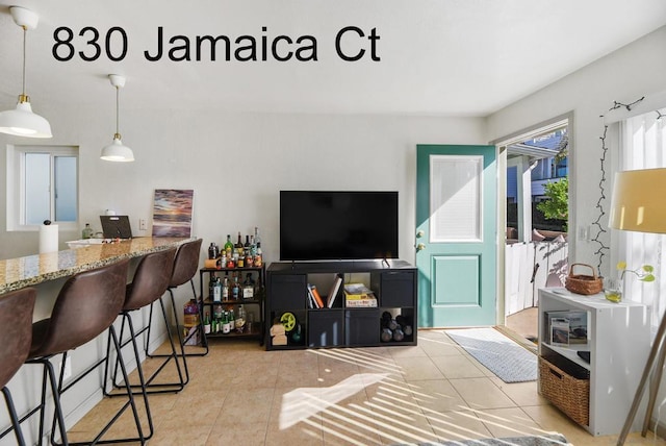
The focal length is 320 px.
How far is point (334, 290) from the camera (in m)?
2.979
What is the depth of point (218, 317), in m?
3.092
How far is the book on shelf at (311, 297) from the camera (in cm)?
295.9
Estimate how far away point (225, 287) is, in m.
3.033
